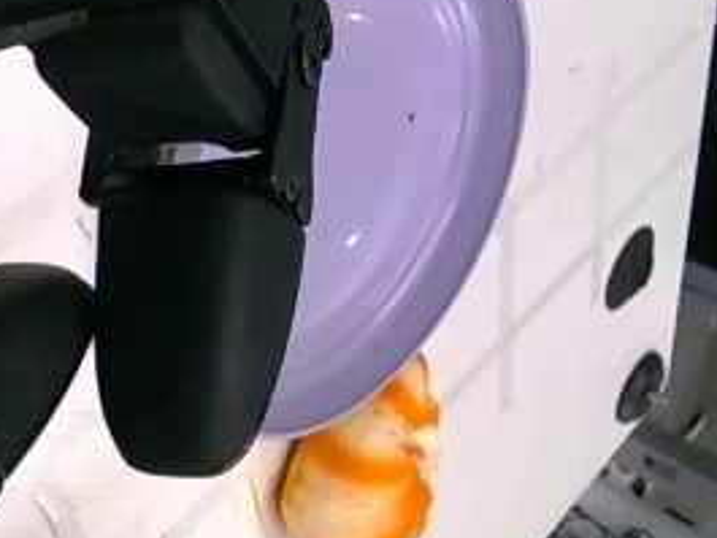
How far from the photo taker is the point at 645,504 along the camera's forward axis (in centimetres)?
278.7

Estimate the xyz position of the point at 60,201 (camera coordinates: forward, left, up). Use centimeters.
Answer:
(30.6, 8.7, 2.0)

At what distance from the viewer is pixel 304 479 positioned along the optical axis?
0.453m

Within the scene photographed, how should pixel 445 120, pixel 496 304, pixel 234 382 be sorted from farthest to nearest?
pixel 496 304
pixel 445 120
pixel 234 382

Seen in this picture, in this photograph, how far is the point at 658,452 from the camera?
1.435 meters

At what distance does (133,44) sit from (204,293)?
0.098ft

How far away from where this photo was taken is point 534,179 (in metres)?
0.551

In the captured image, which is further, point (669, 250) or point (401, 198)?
point (669, 250)

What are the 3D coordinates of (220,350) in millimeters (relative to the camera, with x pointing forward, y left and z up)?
(126, 16, -10)

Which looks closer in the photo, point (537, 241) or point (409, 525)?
point (409, 525)

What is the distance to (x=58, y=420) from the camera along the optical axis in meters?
0.342

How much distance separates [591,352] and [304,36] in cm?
59.4

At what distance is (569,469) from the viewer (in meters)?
0.769

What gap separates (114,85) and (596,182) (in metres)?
0.517

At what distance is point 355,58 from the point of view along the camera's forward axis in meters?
0.390

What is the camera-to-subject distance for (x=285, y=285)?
0.139 m

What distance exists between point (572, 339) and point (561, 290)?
57 mm

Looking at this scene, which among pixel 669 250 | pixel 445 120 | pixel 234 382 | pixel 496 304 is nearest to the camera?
pixel 234 382

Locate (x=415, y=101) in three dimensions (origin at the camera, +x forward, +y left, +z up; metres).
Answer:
(0.431, -0.021, 0.066)

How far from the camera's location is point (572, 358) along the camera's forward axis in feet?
2.264

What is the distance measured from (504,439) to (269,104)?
1.768ft

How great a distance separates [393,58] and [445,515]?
31.5 centimetres
